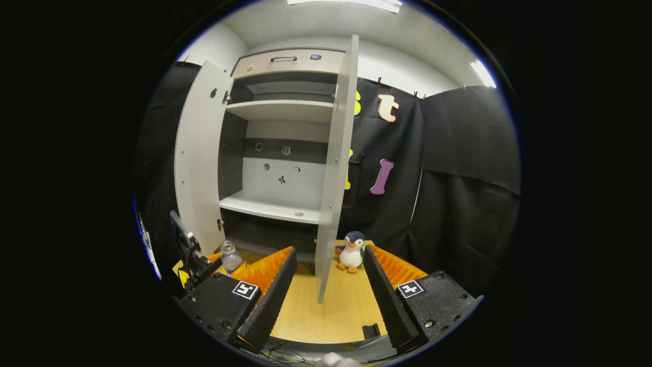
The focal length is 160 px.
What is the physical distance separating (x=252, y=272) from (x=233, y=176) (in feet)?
2.473

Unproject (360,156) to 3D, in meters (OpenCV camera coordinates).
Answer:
(0.229, -0.298, 0.996)

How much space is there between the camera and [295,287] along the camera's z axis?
52.5cm

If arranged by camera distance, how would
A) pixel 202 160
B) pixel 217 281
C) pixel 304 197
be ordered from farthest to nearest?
pixel 304 197, pixel 202 160, pixel 217 281

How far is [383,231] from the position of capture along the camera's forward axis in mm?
1191

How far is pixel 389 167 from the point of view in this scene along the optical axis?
105.6 centimetres

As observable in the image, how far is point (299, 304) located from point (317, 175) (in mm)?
693

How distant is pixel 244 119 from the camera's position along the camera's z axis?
2.083 feet

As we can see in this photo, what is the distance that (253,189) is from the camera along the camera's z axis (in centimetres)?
80.1

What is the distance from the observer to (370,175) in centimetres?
106.5

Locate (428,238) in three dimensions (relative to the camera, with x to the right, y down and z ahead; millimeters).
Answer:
(789, 377, 938)

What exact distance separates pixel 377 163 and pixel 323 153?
479 millimetres

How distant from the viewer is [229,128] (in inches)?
21.03

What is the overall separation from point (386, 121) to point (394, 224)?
940 mm

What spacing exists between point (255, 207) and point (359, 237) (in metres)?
0.485

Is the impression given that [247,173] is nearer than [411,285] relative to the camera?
No

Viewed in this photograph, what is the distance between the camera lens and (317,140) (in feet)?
2.415

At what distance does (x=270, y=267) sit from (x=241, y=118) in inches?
32.32

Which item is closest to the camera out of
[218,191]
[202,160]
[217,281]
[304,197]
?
[217,281]

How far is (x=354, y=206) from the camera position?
3.668ft

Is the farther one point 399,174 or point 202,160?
point 399,174

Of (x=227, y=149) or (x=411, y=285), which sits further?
(x=227, y=149)

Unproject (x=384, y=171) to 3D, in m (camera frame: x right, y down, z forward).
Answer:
(0.428, -0.201, 1.063)
